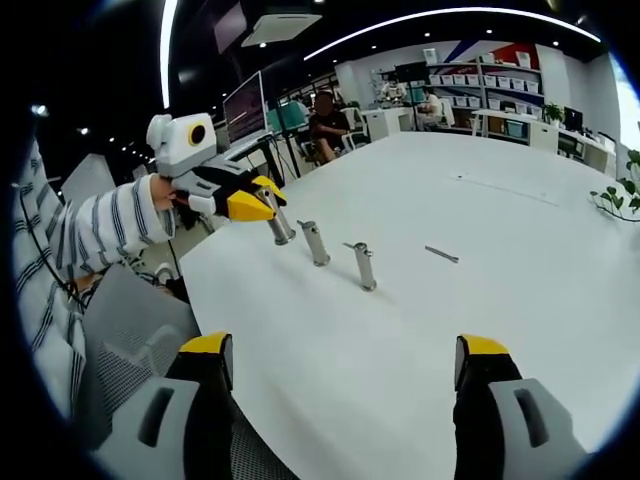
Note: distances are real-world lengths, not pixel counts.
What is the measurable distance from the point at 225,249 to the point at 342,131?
221.2 cm

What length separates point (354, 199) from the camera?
17.92 inches

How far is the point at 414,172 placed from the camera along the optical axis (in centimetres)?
50.6

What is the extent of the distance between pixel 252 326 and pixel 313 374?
0.109 m

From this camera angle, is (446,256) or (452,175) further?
(452,175)

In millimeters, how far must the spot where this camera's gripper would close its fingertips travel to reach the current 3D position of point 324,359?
85

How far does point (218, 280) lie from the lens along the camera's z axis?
0.345 metres

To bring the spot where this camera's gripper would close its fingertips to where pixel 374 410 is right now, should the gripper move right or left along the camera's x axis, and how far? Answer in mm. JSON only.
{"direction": "right", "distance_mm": 31}

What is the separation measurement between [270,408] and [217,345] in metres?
0.128

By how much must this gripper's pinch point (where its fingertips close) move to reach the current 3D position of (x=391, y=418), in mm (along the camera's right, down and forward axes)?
(44, 82, 1)

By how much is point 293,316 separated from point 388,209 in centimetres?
25.8

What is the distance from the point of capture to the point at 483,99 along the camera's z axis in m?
2.965

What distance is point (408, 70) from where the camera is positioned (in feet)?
8.633

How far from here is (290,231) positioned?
225 millimetres

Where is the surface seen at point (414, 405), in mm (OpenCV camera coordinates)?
(68, 135, 130)

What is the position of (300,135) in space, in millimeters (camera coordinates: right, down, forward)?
(-408, -1347, 2346)

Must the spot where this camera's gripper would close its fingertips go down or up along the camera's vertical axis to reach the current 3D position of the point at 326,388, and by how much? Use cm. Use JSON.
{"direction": "down", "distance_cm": 7.1}

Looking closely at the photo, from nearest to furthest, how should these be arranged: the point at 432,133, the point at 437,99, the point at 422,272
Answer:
the point at 422,272 < the point at 432,133 < the point at 437,99

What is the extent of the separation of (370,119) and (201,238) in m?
3.284

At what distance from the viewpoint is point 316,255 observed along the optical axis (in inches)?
11.75

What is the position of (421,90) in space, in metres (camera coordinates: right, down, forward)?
(1.611, -2.832, 2.878)

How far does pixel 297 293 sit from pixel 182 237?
3.464 metres

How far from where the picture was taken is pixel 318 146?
2.063 meters

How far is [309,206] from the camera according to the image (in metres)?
0.486

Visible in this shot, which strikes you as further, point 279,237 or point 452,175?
point 452,175

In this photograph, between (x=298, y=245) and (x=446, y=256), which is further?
(x=298, y=245)

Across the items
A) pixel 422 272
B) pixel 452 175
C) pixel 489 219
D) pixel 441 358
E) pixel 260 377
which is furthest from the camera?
pixel 452 175
